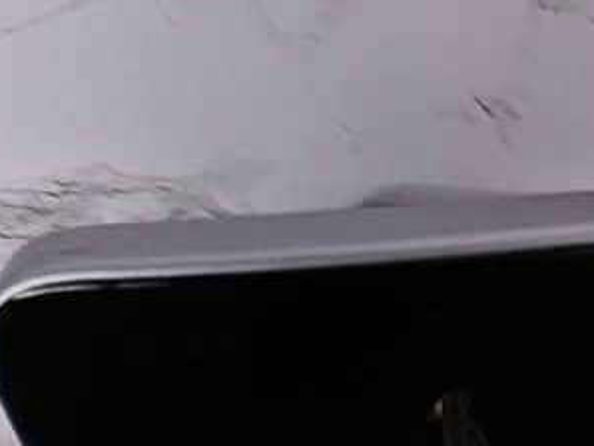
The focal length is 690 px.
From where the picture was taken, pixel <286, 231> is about 6.2 centimetres away.
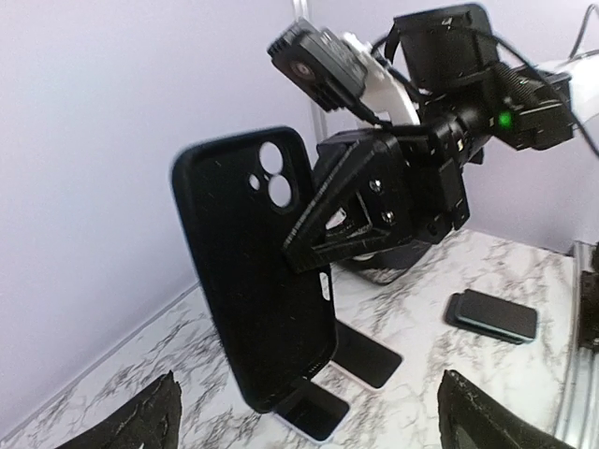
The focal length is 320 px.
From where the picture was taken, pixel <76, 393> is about 43.8 centimetres away.
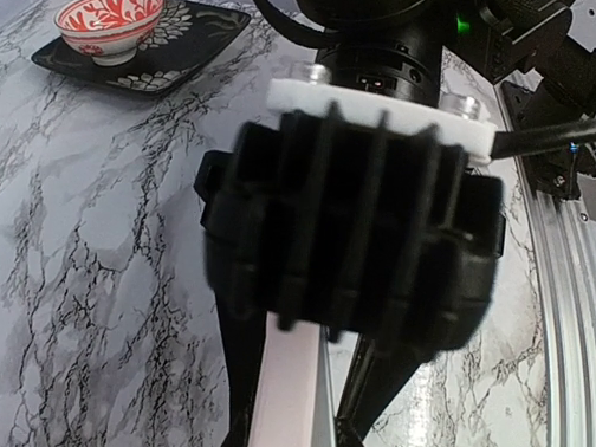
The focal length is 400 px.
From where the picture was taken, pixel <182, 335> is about 23.0 centimetres away.
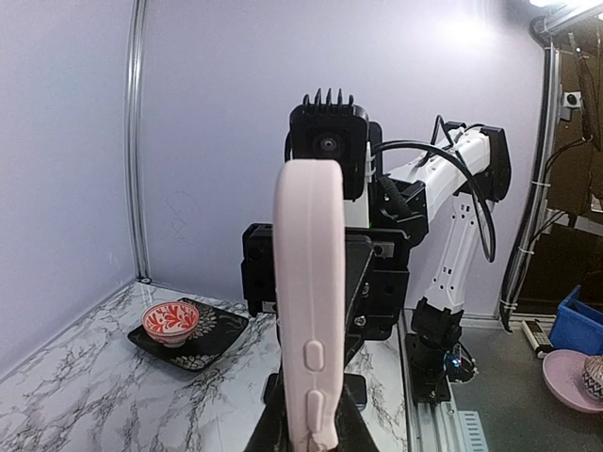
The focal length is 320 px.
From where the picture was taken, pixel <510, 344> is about 61.0 centimetres away.
